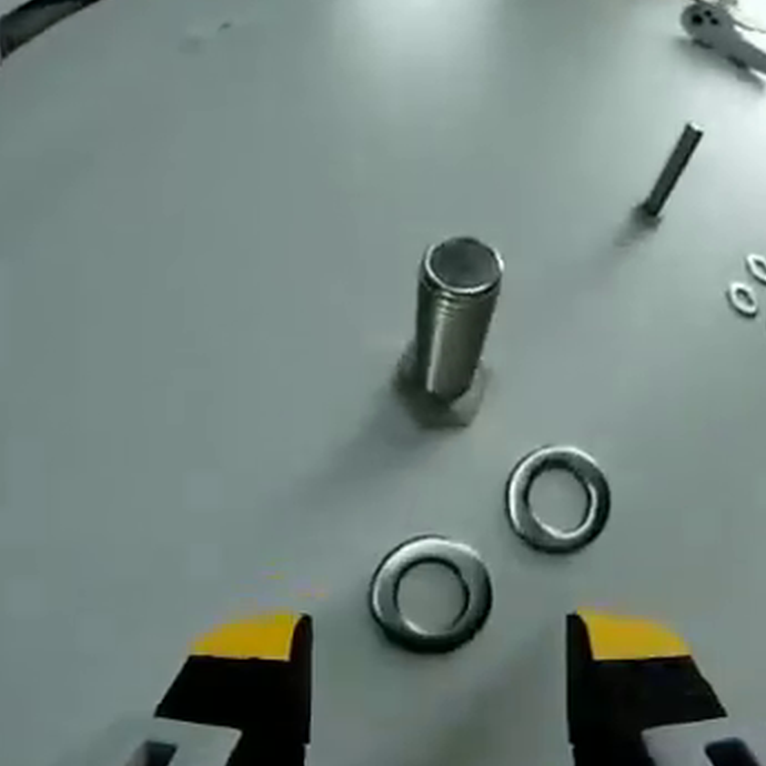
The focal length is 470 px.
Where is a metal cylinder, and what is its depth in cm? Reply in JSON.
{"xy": [460, 269], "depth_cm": 10.0}
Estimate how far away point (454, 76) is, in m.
0.247
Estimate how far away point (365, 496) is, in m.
0.146
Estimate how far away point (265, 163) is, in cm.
20.4
